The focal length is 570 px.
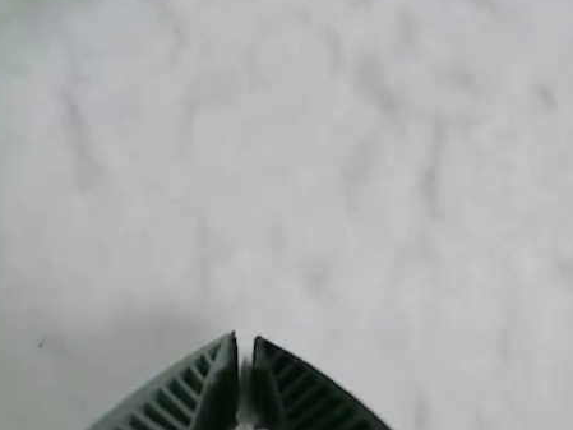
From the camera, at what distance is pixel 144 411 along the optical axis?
98 millimetres

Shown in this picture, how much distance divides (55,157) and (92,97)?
0.73 inches

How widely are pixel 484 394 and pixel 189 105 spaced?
0.102 m

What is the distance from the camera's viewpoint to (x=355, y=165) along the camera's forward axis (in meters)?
0.148

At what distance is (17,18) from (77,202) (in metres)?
0.054

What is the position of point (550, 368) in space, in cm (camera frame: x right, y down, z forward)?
(6.3, 3.6, 13.7)

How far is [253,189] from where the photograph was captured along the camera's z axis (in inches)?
5.76

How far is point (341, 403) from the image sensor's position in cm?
10.1

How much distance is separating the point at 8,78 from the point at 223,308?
3.29 inches

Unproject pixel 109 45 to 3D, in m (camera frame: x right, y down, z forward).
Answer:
(-0.047, -0.045, 0.155)

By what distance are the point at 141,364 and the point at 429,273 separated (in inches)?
2.90

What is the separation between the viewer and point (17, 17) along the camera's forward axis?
0.516 feet

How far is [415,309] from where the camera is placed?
5.51 inches

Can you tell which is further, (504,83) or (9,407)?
(504,83)

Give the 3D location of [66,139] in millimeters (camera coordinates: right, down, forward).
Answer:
(-57, -19, 149)

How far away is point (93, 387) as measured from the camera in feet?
0.442

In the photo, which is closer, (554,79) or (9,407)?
(9,407)

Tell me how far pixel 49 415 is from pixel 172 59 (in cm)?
9.5

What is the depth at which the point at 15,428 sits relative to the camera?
0.434ft

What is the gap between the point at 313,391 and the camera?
105mm
